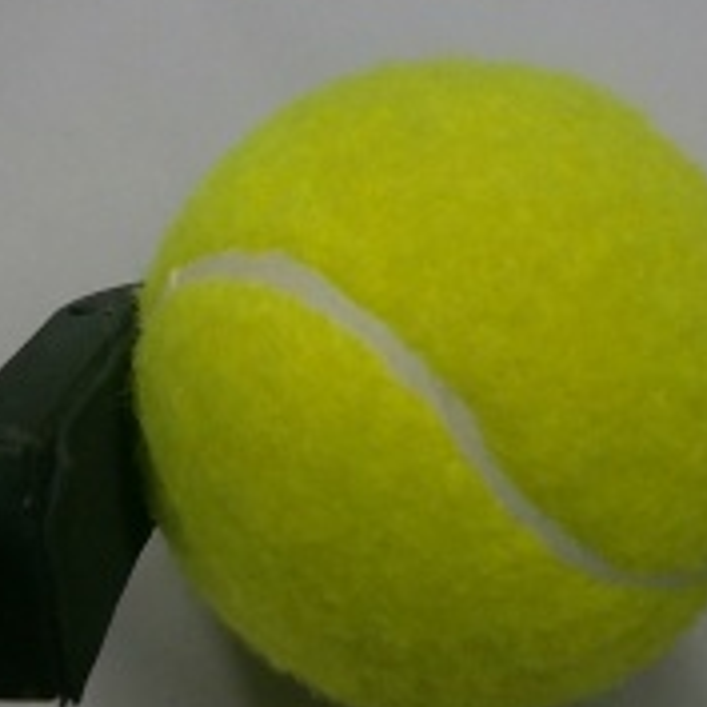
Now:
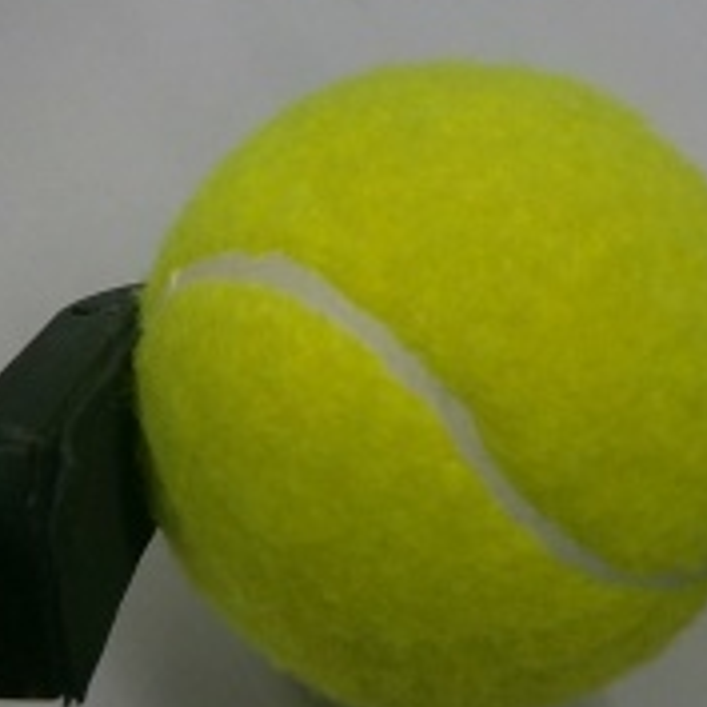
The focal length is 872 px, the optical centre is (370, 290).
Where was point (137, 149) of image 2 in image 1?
[104, 95]
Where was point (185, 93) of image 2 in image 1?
[156, 35]
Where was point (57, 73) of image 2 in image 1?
[17, 18]
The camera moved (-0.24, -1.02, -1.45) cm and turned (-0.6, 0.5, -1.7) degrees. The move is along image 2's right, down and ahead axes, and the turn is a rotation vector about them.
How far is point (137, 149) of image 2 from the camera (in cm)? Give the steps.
In image 1: (104, 95)
Lens distortion: small
With the camera's turn undone = (104, 95) rotated by (0.6, -0.5, 1.7) degrees = (101, 77)
Shift in y = 77 − 149 = -72 px
Pixels from centre = 77 − 290 = -213 px
Depth = (focal length × move down − pixels from centre × move ahead) ÷ shift = (872 × (-1.02) − (-213) × (-1.45)) ÷ (-72) = (-889.44 − 308.85) ÷ (-72) = -1198.29 ÷ (-72) = 16.6 cm
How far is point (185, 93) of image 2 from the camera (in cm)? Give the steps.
In image 1: (156, 35)
Lens distortion: small
With the camera's turn undone = (156, 35) rotated by (0.6, -0.5, 1.7) degrees = (155, 18)
Shift in y = 18 − 93 = -75 px
Pixels from centre = 18 − 290 = -272 px
Depth = (focal length × move down − pixels from centre × move ahead) ÷ shift = (872 × (-1.02) − (-272) × (-1.45)) ÷ (-75) = (-889.44 − 394.4) ÷ (-75) = -1283.84 ÷ (-75) = 17.1 cm
